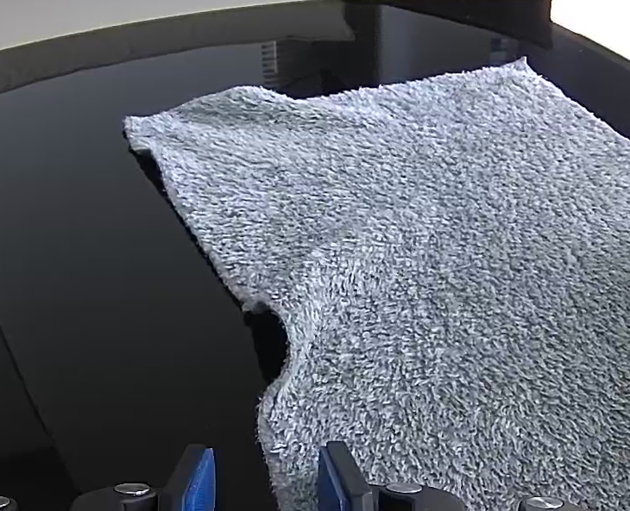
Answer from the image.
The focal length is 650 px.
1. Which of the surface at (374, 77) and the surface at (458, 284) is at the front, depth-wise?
The surface at (458, 284) is closer.
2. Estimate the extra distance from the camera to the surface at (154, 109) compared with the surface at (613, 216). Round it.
Roughly 9 cm.
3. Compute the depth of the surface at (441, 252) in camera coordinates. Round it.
I'd estimate 25 cm.
